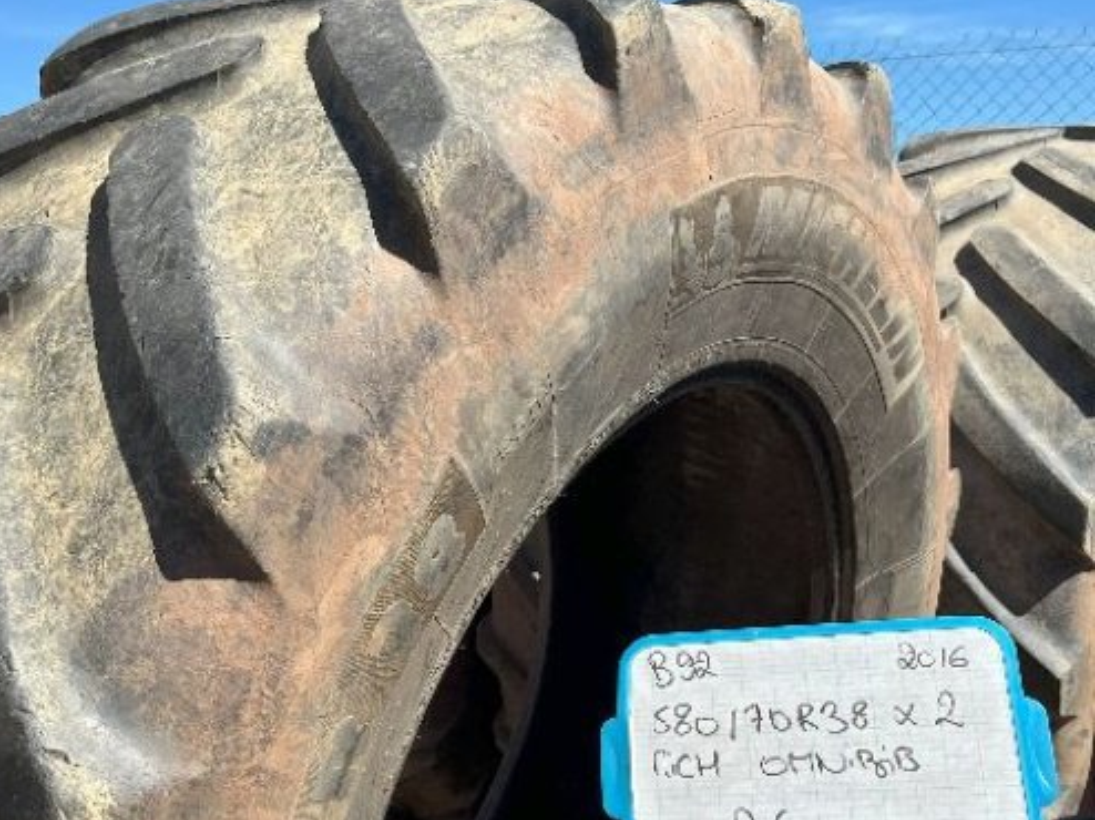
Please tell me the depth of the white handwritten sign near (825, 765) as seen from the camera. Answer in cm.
162.7 centimetres
